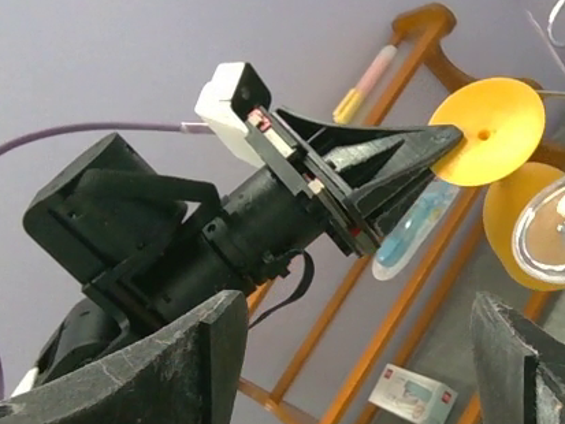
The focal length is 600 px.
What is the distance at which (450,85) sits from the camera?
78.7 centimetres

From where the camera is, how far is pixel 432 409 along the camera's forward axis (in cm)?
66.1

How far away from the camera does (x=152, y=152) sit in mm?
707

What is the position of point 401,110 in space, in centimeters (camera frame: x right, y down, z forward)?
(16.2, -13.7, 79.1)

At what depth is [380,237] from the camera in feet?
1.208

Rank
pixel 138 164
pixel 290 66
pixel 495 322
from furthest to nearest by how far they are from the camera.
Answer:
pixel 290 66 > pixel 138 164 > pixel 495 322

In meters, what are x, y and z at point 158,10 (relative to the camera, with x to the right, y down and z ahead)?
(-0.132, -0.220, 0.687)

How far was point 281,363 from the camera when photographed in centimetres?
76.0

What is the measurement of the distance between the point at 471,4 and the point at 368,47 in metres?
0.176

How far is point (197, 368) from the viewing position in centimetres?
12.1

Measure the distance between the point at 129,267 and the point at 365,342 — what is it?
486mm

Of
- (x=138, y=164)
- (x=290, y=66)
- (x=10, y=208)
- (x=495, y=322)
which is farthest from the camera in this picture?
(x=290, y=66)

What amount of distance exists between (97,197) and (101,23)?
0.397 meters

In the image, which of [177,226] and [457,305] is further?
[457,305]

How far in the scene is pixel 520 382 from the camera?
98 millimetres

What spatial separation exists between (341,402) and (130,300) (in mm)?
336

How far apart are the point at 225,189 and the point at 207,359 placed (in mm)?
618

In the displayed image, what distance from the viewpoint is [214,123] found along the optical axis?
1.367 feet

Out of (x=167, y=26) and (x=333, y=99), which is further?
(x=333, y=99)

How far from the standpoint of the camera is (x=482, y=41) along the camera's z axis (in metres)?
0.826

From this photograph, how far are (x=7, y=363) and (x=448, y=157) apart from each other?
55.6cm

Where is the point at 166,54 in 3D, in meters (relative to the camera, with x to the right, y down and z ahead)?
(-0.125, -0.175, 0.696)

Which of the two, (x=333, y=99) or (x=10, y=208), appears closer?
(x=10, y=208)
